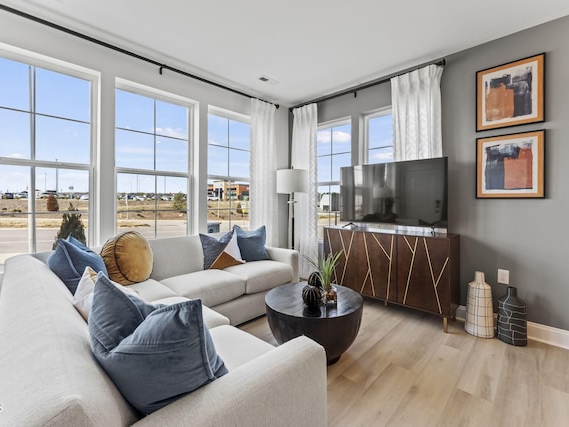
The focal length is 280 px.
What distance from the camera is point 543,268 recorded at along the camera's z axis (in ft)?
7.58

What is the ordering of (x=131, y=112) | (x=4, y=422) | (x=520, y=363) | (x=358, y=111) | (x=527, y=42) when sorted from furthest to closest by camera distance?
(x=358, y=111), (x=131, y=112), (x=527, y=42), (x=520, y=363), (x=4, y=422)

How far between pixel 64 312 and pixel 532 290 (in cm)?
321

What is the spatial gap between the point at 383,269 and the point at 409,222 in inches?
21.5

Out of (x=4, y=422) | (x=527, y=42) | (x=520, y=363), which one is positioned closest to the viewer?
(x=4, y=422)

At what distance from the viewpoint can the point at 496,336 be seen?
7.78 ft

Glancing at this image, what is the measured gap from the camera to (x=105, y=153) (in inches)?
108

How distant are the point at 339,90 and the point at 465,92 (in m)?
1.47

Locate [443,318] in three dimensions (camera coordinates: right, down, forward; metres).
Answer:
(1.43, 0.94, 2.50)

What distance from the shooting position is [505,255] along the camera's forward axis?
250cm

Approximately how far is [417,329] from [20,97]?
13.0 feet

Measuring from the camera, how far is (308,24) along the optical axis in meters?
2.34

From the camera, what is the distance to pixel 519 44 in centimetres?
241

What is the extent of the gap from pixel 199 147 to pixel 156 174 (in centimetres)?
59

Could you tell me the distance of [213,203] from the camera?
3.64 meters

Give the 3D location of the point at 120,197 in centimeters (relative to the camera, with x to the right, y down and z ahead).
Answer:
(-167, -16, 292)

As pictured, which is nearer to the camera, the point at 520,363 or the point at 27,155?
the point at 520,363

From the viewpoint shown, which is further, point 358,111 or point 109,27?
point 358,111

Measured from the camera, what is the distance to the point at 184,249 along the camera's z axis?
9.48 ft

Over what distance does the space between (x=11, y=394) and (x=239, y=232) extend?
8.83 feet

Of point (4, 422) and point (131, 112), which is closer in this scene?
point (4, 422)

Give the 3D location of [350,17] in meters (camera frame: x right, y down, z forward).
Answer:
(0.53, -1.57, 2.24)

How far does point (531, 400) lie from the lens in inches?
63.8
